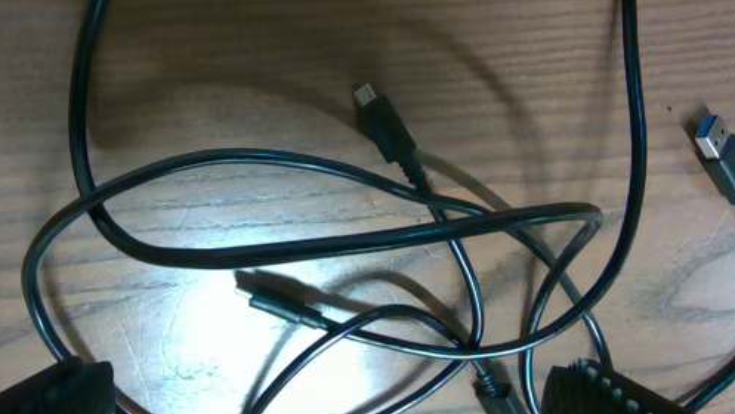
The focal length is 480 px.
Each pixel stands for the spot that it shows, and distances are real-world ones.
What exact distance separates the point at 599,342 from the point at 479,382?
54 mm

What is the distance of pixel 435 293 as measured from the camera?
185 mm

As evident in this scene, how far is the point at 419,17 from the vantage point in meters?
0.162

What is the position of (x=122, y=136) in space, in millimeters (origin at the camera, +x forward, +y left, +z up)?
(146, 77, 22)

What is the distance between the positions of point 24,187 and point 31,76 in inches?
1.34

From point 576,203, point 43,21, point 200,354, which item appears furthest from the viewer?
point 576,203

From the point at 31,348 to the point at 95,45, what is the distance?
102 mm

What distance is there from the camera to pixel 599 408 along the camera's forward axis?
85mm

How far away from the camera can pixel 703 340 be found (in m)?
0.225

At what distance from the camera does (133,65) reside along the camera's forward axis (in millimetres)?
142

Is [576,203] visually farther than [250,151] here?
Yes

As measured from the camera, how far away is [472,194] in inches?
7.08

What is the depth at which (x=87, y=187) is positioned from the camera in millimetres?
143

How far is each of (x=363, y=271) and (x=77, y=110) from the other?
4.21 inches

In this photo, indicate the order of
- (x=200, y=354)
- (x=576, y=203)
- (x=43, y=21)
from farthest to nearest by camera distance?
1. (x=576, y=203)
2. (x=200, y=354)
3. (x=43, y=21)

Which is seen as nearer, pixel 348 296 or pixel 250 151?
pixel 250 151

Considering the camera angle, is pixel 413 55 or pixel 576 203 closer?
pixel 413 55

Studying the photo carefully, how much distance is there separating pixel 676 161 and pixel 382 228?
123mm

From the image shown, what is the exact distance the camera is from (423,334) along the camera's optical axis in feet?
0.614

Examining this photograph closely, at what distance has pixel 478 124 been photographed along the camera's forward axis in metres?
0.175

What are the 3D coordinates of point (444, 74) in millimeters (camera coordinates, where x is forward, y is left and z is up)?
(168, -26, 45)

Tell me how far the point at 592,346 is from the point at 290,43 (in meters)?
0.174

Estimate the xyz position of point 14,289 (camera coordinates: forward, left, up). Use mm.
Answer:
(146, 115, -27)
